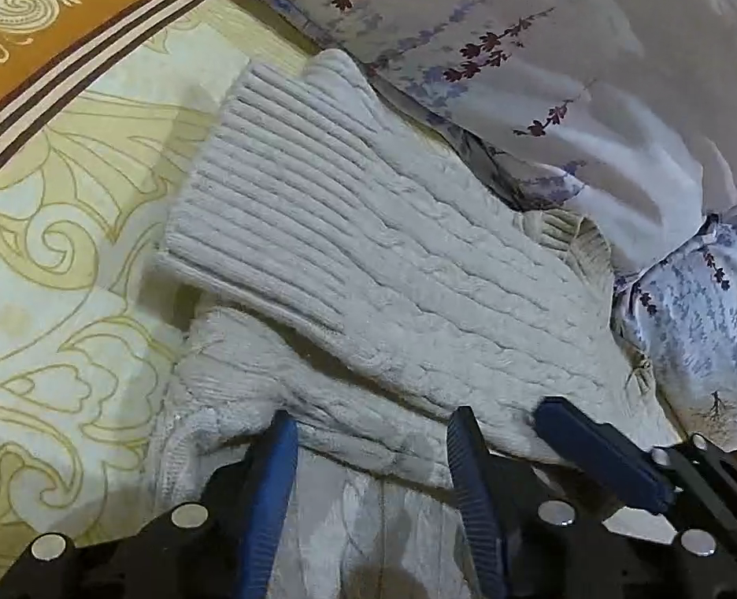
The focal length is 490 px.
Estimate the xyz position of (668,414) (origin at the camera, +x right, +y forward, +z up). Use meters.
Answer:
(0.311, 0.427, -0.120)

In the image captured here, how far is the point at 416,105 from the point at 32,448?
22.5 centimetres

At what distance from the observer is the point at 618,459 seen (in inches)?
5.35

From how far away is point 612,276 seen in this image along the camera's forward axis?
12.08 inches

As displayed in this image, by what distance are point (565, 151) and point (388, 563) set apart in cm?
21.9

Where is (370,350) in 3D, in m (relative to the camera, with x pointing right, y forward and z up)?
(0.001, 0.129, -0.013)

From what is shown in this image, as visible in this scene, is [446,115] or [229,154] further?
[446,115]

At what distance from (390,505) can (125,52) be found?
0.17 meters

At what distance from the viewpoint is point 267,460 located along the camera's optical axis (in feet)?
0.32

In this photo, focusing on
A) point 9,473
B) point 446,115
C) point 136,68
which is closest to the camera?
point 9,473

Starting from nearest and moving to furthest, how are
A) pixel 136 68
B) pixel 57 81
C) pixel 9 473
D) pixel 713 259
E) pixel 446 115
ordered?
pixel 9 473, pixel 57 81, pixel 136 68, pixel 446 115, pixel 713 259

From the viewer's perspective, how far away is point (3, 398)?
0.259 ft

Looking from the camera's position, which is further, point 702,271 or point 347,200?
point 702,271

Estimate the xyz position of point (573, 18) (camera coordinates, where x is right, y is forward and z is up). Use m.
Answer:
(0.091, 0.177, 0.125)

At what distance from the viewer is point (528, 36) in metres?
0.19

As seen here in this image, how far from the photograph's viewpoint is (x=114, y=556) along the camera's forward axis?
0.07m

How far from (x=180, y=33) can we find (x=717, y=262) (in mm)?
386

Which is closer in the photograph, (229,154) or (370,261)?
(229,154)

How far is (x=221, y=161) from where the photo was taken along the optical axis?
4.68 inches

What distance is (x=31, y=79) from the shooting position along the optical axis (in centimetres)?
10.4

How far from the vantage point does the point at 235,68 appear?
16.8 centimetres

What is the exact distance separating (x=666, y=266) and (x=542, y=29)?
23.7 cm

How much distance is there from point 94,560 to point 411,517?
0.308ft
